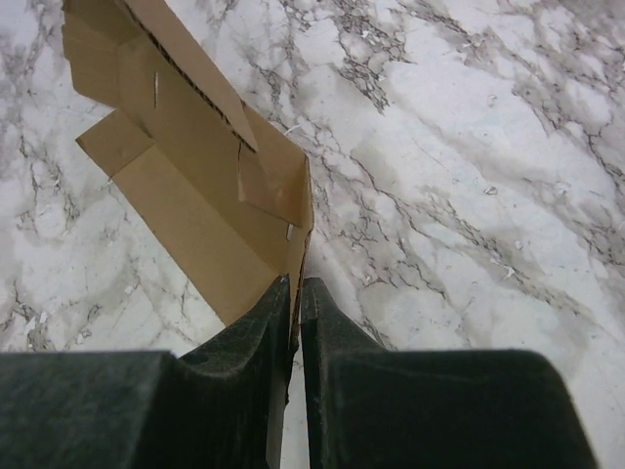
How far back from pixel (x=197, y=436) is the cardboard at (x=195, y=194) along the optical axis in cm? 25.4 centimetres
Seen from the camera, which is farther off, pixel (x=335, y=104) or pixel (x=491, y=325)? Pixel (x=335, y=104)
Find the distance between pixel (x=139, y=255) and the camera. Answer in cm. 28.7 centimetres
Please identify which of pixel (x=608, y=332) and pixel (x=441, y=182) is nearest the camera. Pixel (x=608, y=332)
